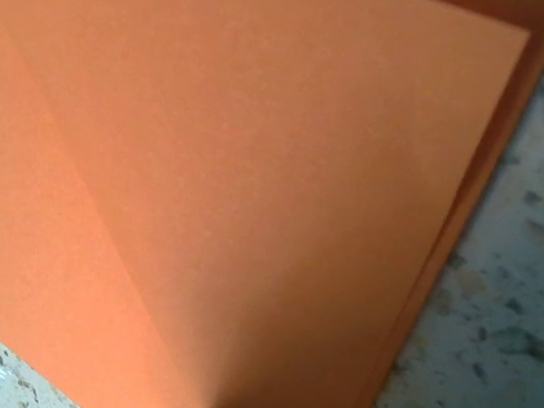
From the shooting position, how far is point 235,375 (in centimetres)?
8.2

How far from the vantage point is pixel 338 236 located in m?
0.07

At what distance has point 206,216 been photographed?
7.7cm

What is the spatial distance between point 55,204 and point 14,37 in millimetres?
28

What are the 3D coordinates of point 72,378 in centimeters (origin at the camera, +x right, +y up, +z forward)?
(-4.2, -3.7, 10.7)

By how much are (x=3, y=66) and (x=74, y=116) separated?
0.74 inches

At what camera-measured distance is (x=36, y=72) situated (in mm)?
87

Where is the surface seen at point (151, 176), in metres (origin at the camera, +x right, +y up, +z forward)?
(-0.018, 0.004, 0.080)

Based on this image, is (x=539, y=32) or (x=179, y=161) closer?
(x=539, y=32)

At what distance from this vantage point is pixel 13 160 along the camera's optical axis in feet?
0.32

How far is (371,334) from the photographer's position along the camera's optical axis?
6.9 centimetres

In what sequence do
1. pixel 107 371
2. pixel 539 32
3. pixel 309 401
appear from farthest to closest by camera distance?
1. pixel 107 371
2. pixel 309 401
3. pixel 539 32

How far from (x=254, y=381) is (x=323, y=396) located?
1.1 centimetres

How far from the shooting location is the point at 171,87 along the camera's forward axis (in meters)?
0.07

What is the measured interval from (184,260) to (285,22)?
37 millimetres

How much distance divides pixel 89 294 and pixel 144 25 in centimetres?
4.9

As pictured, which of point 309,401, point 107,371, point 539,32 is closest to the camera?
point 539,32

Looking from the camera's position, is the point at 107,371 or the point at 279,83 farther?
the point at 107,371

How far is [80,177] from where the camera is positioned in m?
0.09

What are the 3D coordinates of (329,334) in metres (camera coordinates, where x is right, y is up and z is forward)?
(0.008, -0.017, 0.072)

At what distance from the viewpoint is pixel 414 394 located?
6.9 centimetres

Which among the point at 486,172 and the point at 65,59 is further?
the point at 65,59

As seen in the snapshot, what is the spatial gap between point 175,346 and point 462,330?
1.80 inches
